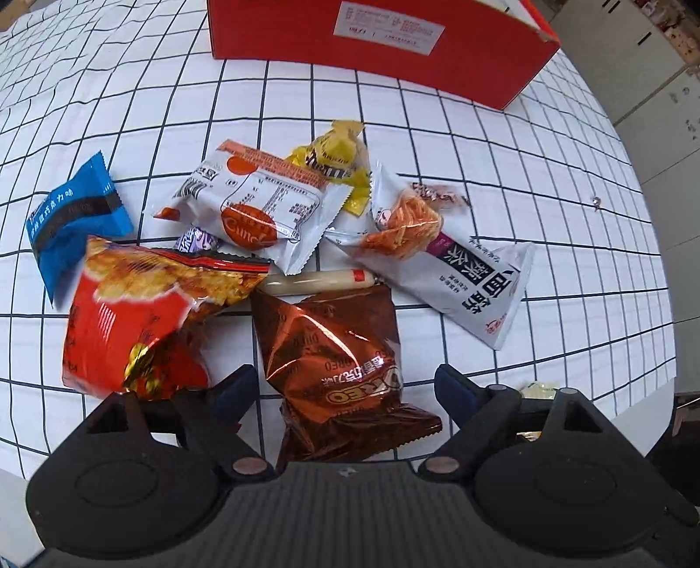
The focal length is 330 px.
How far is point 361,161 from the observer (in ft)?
0.61

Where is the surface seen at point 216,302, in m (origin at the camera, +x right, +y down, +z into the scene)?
(-0.053, 0.004, 0.127)

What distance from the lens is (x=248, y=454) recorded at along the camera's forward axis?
6.4 centimetres

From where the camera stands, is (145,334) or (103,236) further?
(103,236)

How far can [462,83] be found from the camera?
23.6 centimetres

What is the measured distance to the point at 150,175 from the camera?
18.2 cm

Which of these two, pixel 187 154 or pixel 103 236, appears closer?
pixel 103 236

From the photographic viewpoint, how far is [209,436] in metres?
0.07

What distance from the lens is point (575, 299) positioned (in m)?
0.23

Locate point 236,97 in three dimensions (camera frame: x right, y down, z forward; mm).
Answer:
(-83, -147, 207)

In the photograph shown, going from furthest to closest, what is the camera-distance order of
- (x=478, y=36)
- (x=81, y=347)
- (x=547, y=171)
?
1. (x=547, y=171)
2. (x=478, y=36)
3. (x=81, y=347)

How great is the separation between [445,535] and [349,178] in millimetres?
184

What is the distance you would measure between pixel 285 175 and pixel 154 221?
3.51 inches

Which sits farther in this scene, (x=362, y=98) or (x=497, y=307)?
(x=362, y=98)

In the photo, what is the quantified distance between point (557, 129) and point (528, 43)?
0.15 metres

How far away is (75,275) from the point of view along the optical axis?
0.515 feet

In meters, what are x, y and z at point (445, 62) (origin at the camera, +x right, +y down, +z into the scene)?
(0.083, -0.191, 0.214)

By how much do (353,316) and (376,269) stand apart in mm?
39

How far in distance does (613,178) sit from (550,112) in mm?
119

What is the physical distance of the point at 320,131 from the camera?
21.4 centimetres

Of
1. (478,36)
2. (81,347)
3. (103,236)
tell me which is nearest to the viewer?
(81,347)

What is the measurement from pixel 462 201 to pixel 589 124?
311 mm

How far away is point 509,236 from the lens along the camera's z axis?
0.742ft
